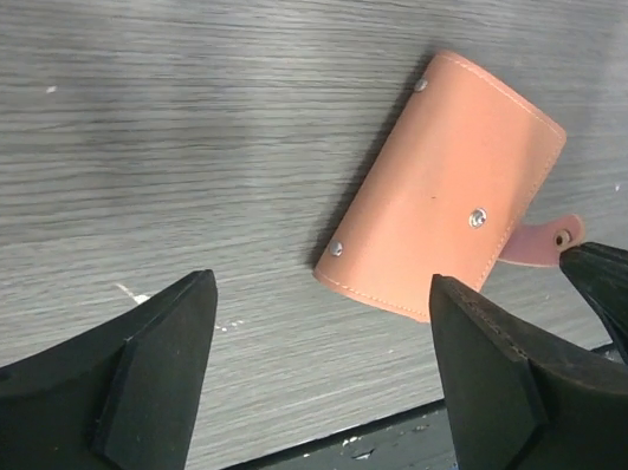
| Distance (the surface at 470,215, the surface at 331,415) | 13 centimeters. |
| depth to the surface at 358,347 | 26 centimeters. |
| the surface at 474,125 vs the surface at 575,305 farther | The surface at 575,305. |
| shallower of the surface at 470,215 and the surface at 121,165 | The surface at 121,165. |
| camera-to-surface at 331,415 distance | 27 centimeters. |
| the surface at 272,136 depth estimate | 19 centimeters. |
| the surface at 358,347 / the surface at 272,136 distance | 12 centimeters. |
